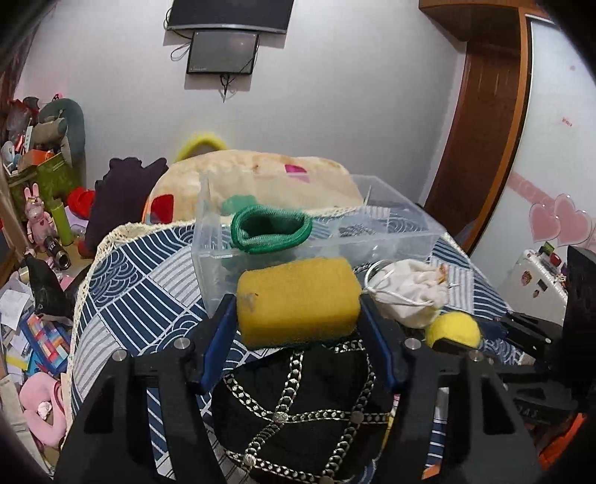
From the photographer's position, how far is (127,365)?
0.06 meters

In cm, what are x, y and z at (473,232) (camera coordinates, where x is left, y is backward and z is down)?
(-108.3, -111.8, -5.1)

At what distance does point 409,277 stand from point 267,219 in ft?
0.43

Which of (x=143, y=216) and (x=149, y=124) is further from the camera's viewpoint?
(x=149, y=124)

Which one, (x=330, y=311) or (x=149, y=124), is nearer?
(x=330, y=311)

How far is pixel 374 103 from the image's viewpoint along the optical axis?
1.47 m

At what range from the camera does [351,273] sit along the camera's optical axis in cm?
12.4

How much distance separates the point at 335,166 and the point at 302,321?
0.87m

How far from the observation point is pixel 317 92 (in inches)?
51.85

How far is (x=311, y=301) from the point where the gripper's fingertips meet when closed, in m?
0.03

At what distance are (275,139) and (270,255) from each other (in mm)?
1470

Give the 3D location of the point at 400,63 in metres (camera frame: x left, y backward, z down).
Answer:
(-0.822, -1.286, -1.422)

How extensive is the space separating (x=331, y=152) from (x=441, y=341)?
1688mm

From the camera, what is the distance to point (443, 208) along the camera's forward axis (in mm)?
1961

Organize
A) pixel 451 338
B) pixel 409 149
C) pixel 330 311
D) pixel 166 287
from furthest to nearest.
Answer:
pixel 409 149 > pixel 166 287 > pixel 451 338 > pixel 330 311

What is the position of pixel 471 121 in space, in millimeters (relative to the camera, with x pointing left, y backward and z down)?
(-1603, -1455, -1111)

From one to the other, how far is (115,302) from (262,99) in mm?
1443

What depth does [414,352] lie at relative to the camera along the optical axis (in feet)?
0.22

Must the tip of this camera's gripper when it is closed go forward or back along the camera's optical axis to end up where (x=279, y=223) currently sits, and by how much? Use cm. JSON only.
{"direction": "forward", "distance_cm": 3.0}

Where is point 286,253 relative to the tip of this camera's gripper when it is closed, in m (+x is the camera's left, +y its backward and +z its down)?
(0.009, -0.036, -0.026)

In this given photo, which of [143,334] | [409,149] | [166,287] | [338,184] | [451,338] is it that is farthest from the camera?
[409,149]

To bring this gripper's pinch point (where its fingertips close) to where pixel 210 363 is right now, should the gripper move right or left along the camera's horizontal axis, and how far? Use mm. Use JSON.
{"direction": "left", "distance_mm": 32}

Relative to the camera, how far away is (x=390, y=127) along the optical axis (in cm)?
163.6

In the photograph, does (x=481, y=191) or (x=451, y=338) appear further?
(x=481, y=191)

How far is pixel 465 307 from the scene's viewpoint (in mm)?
223

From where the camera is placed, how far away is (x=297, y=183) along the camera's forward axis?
1.051ft

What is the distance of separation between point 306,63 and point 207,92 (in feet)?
2.17
